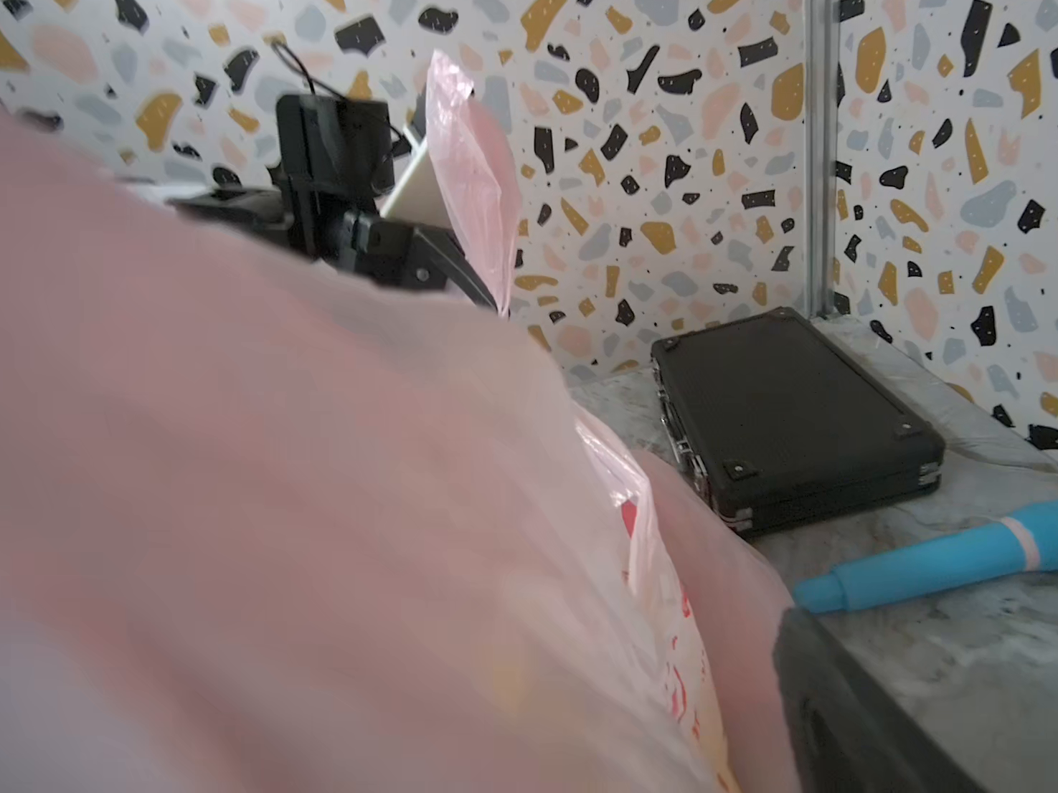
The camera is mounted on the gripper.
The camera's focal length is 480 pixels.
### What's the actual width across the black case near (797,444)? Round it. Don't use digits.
Twenty-two centimetres.

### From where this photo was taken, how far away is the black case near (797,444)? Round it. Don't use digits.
Forty-five centimetres.

